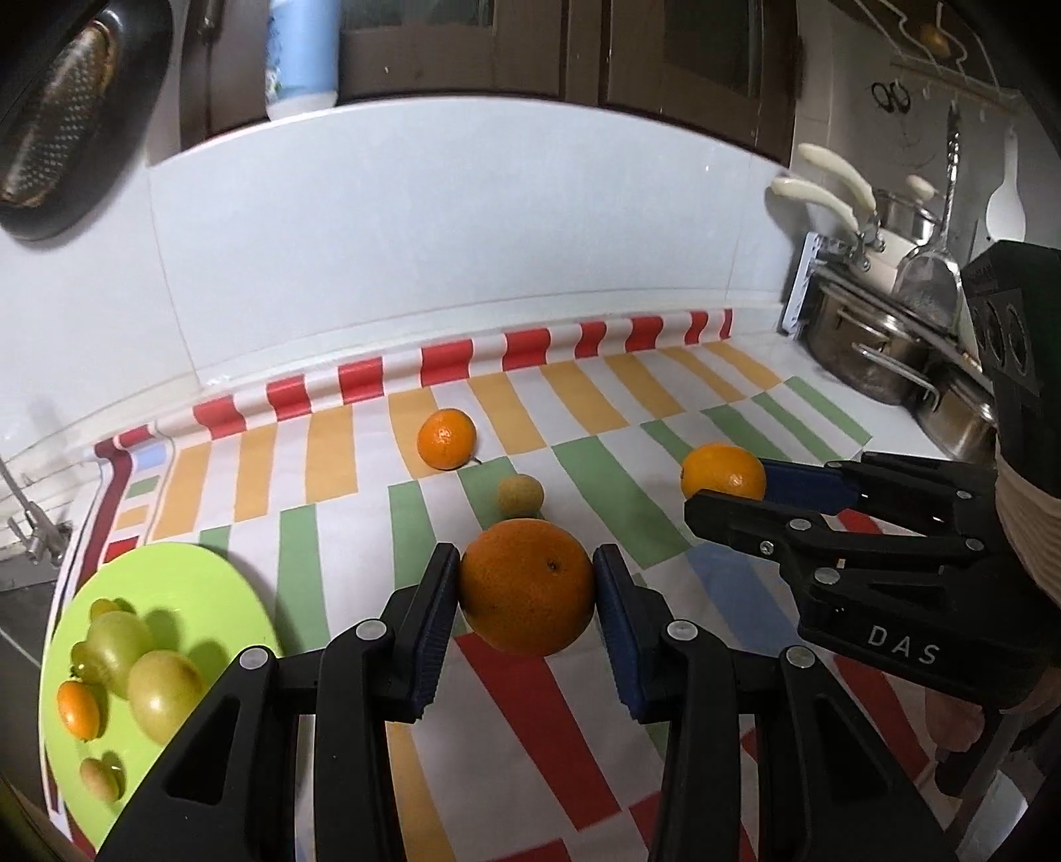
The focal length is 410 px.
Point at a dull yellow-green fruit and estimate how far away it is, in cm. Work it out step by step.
Location: (521, 495)
Edges: (497, 495), (544, 495)
Size in pixels = 544 - 497 = 47 px
Real size ≈ 2.7 cm
Depth = focal length · real size / size in pixels = 410 · 2.7 / 47 = 23.6 cm
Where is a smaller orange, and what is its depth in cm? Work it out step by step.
Location: (447, 432)
Edges: (446, 408), (446, 469)
Size in pixels = 469 - 408 = 61 px
Real size ≈ 3.9 cm
Depth = focal length · real size / size in pixels = 410 · 3.9 / 61 = 26.2 cm
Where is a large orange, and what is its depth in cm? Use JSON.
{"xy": [524, 573], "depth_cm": 10.3}
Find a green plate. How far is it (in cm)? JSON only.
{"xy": [197, 606], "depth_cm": 16.2}
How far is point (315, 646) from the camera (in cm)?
17.1
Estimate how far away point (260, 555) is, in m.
0.21
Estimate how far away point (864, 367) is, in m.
0.38
